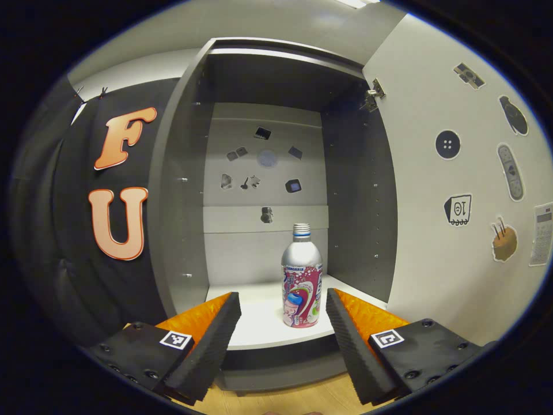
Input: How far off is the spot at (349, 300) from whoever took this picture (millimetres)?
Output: 116
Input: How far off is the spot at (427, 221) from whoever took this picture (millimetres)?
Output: 202
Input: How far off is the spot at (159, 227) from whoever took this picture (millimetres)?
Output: 168
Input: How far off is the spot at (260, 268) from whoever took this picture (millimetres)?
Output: 465
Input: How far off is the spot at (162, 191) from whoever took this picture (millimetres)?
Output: 176
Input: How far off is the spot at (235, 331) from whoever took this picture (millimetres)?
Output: 226
